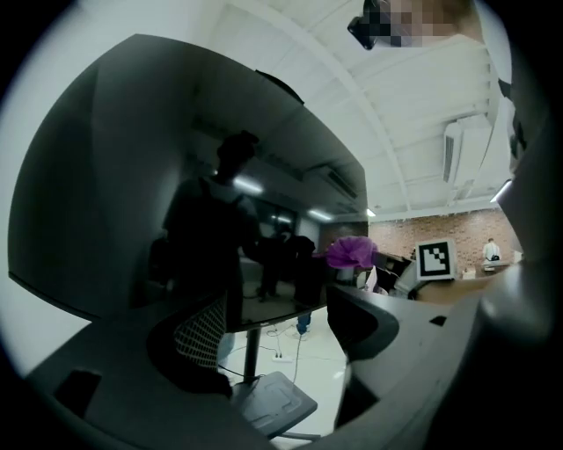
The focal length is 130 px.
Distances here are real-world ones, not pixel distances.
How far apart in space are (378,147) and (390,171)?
748 mm

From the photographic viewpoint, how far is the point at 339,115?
4.629 feet

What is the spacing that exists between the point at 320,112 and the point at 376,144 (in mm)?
1066

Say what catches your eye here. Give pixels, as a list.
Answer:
- cloth (353,251)
- TV screen (131,176)

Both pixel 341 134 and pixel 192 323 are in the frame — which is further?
pixel 341 134

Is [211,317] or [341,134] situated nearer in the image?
[211,317]

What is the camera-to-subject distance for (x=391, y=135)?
4.673 feet

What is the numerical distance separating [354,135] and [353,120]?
288 millimetres

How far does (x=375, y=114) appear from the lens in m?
1.222

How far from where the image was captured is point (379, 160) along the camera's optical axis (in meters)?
1.980

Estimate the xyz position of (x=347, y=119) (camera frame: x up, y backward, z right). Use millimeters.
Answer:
(1423, -1445, 911)

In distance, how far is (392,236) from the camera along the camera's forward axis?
2802 mm

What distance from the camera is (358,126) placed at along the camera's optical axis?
4.868 feet

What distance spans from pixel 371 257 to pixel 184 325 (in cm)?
32.4

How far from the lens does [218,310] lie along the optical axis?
0.070 m

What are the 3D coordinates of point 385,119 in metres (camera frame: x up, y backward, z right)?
(1.390, -1.231, 1.408)

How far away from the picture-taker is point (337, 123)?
1.543 meters

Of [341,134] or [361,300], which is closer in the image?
[361,300]
